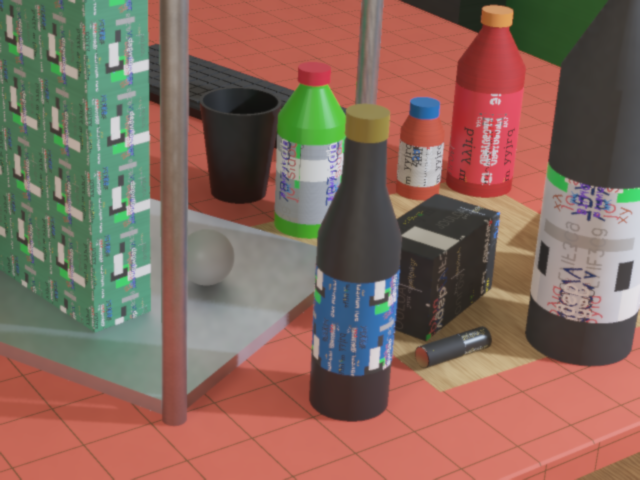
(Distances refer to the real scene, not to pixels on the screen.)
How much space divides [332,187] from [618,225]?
1.028ft

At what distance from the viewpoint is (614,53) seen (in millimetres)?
953

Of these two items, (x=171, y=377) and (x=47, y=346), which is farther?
(x=47, y=346)

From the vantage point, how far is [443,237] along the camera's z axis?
107.8cm

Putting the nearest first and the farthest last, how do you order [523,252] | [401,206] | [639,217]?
[639,217] → [523,252] → [401,206]

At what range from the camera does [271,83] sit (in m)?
1.57

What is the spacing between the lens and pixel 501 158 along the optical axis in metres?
1.33

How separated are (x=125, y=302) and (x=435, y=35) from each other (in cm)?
91.5

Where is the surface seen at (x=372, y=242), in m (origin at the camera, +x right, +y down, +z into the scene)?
(0.036, 0.002, 0.905)

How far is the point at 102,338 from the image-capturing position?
3.382 feet

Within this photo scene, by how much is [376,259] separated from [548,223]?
18.5 cm

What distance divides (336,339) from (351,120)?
6.34 inches

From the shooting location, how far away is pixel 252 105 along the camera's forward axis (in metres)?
1.32

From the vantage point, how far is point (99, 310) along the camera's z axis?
40.62 inches

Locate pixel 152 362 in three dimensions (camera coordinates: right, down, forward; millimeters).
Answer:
(-128, 93, 1002)

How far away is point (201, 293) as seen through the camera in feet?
3.62

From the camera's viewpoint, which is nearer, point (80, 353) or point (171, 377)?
point (171, 377)
